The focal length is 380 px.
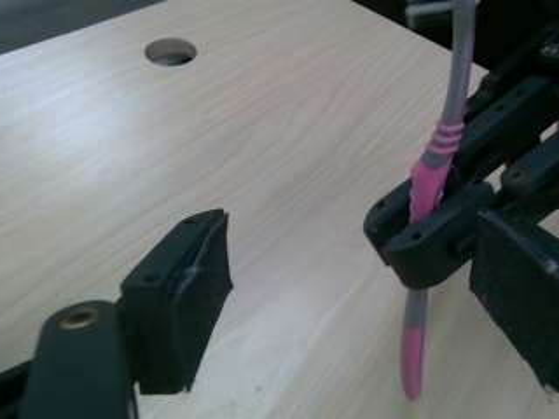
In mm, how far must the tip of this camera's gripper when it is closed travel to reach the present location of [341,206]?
177

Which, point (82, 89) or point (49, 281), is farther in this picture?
point (82, 89)

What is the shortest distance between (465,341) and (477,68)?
334 mm

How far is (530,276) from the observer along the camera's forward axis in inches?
2.71

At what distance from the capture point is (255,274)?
25.0 centimetres

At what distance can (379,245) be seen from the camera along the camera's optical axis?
13.4cm

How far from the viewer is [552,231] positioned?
0.287 m

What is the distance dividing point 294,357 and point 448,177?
0.141 meters

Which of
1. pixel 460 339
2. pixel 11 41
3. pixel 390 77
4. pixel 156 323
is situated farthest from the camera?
pixel 11 41

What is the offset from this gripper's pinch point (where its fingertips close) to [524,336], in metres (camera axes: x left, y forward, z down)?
(-0.028, -0.041, 0.018)

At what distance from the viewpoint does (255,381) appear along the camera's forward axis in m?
0.212

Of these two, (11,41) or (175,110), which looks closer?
(175,110)

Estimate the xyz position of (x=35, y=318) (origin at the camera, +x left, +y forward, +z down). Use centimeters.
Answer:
(13.7, 22.7, 6.2)

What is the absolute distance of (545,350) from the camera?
0.213 feet

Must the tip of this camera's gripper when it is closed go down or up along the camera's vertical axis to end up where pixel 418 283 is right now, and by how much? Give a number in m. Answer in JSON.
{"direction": "down", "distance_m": 0.017}

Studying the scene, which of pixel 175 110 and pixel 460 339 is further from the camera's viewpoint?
pixel 175 110

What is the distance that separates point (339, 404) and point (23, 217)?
0.234m

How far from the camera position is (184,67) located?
1.227ft

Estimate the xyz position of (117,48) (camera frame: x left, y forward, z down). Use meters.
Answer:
(0.156, 0.384, -0.158)

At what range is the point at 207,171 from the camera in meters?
0.299

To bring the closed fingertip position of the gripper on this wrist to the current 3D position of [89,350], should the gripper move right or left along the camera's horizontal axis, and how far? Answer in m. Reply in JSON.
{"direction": "left", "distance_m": 0.049}

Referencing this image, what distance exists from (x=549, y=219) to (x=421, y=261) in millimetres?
252

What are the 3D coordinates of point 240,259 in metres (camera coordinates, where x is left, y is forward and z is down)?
(0.025, 0.256, 0.033)

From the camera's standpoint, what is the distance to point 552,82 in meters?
0.139

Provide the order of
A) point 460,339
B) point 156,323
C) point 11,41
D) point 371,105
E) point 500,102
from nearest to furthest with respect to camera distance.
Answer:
point 156,323
point 500,102
point 460,339
point 371,105
point 11,41

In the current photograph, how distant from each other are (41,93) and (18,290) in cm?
18.4

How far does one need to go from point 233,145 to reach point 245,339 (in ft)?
0.523
